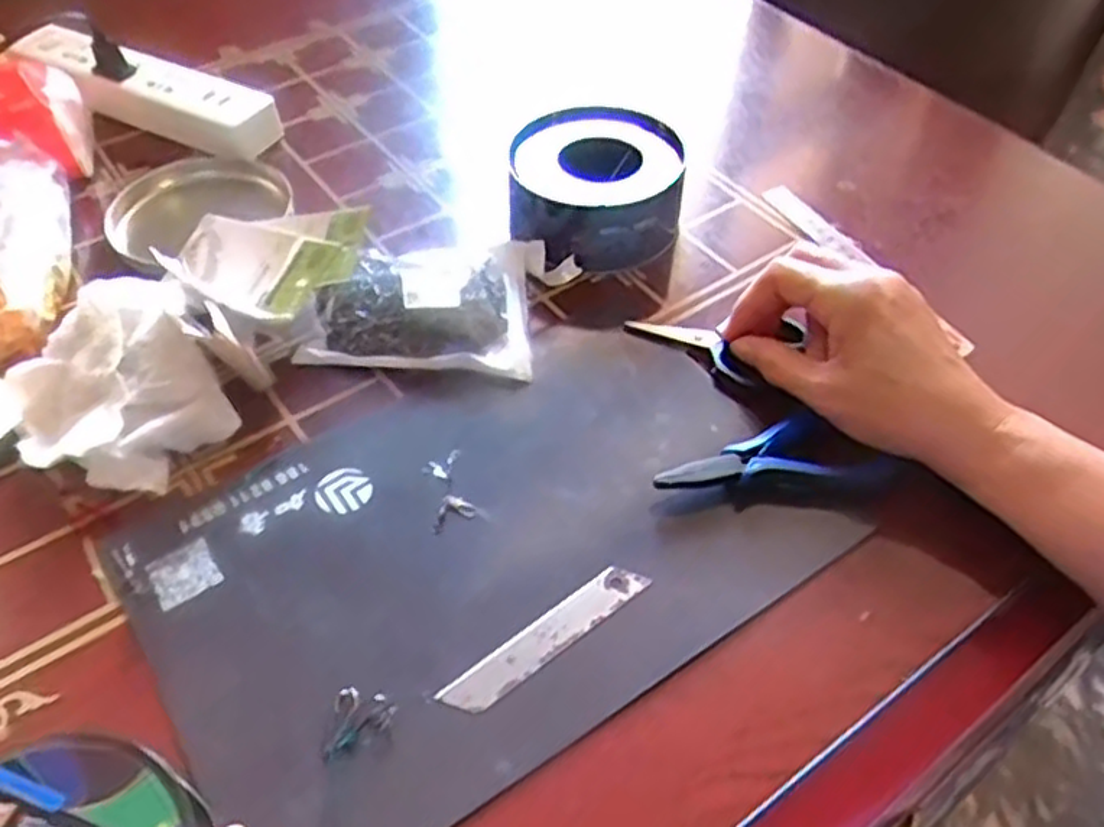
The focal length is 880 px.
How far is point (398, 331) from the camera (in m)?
0.486
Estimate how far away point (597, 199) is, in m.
0.508
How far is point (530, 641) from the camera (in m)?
0.380
